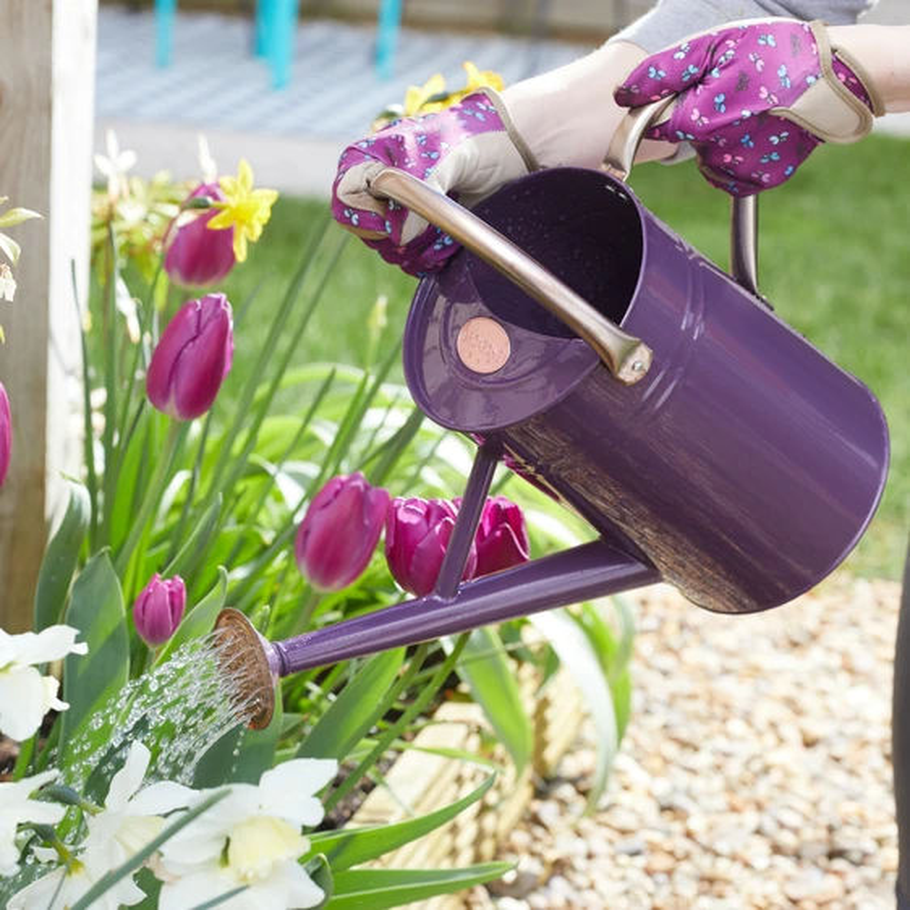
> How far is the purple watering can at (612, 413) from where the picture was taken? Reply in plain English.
I'd estimate 1.27 meters.
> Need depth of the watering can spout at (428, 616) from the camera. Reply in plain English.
I'd say 1.33 meters.
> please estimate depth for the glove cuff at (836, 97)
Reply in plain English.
Close to 1.35 meters.
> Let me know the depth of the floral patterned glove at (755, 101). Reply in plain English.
Close to 1.34 meters.
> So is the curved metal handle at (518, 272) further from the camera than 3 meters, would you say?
no
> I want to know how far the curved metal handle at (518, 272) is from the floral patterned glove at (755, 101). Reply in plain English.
Close to 0.24 meters.
